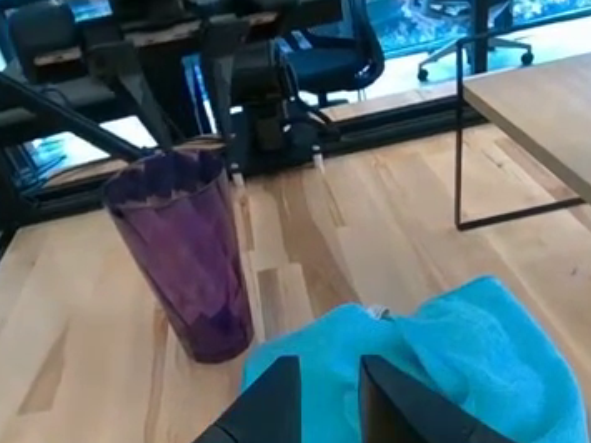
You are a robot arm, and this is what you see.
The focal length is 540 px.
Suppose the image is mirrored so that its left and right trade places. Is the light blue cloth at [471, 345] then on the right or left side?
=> left
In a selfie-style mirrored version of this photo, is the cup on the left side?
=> no
